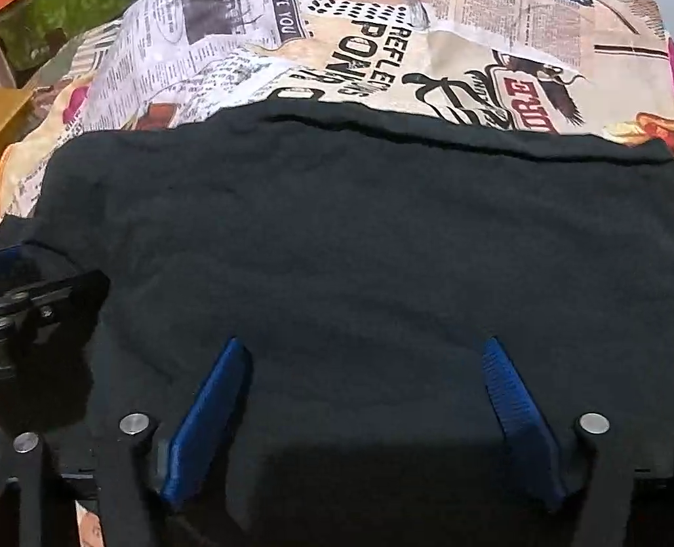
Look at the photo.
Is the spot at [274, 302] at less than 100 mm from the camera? No
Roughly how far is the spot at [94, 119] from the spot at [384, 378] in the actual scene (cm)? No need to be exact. 45 cm
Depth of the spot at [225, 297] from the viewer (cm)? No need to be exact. 14 cm
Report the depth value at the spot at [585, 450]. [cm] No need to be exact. 6 cm
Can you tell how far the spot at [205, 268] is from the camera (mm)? 150 mm
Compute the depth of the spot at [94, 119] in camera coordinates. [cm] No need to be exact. 39 cm
